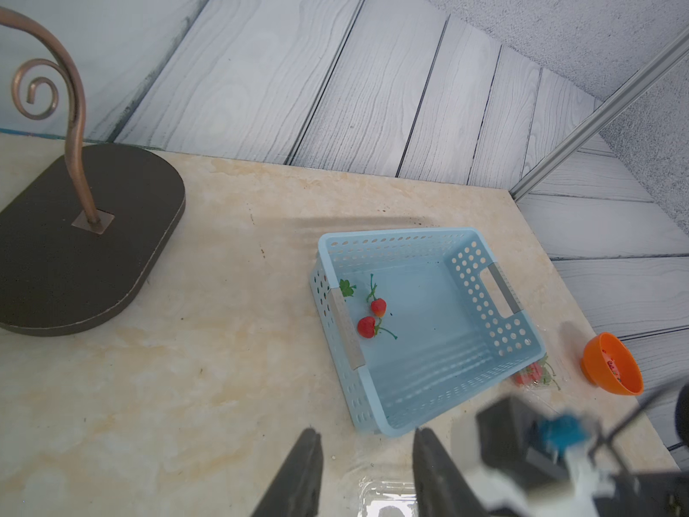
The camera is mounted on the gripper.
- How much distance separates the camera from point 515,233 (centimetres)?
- 68.4 centimetres.
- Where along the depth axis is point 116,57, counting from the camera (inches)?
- 12.5 inches.
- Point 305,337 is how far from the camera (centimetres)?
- 34.3 centimetres.
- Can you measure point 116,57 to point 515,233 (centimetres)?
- 76.1 centimetres.
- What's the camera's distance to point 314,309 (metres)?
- 0.368 metres.
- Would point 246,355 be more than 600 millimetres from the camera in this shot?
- No.
